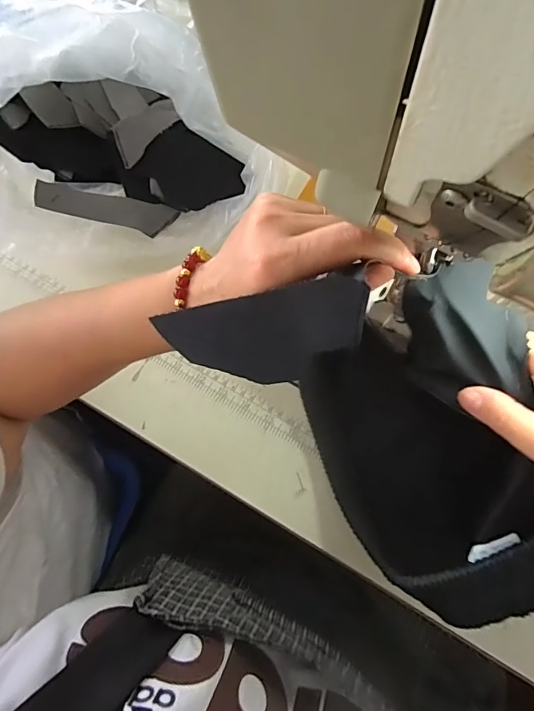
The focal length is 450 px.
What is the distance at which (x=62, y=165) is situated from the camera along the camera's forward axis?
48.0 cm

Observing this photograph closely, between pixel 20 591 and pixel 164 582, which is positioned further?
pixel 20 591

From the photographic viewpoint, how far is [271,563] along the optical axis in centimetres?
51.4

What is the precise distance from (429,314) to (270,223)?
113 mm

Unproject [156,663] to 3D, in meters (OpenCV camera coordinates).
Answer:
(-0.056, 0.155, 0.264)

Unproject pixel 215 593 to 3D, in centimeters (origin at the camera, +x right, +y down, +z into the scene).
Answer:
(-3.2, 14.9, 32.2)

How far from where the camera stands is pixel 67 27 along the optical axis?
32.2cm

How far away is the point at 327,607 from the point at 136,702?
32.2 centimetres

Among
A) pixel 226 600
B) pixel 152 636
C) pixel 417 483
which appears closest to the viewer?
pixel 152 636

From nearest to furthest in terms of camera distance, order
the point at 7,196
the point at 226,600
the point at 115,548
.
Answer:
the point at 226,600 → the point at 7,196 → the point at 115,548

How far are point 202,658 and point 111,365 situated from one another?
174 millimetres

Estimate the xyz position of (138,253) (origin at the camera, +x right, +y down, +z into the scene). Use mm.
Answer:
(-128, -106, 444)

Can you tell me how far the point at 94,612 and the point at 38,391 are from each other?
0.452 ft

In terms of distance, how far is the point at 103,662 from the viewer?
258 millimetres

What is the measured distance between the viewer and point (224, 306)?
22.2 cm

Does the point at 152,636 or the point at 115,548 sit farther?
the point at 115,548

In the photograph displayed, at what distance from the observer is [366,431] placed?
0.358 metres

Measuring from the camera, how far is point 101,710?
23.6 cm

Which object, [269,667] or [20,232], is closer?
[269,667]

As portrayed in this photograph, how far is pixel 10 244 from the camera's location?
0.443m

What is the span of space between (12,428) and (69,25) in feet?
1.032

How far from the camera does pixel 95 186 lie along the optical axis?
47.2cm

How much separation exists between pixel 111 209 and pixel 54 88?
0.434 feet
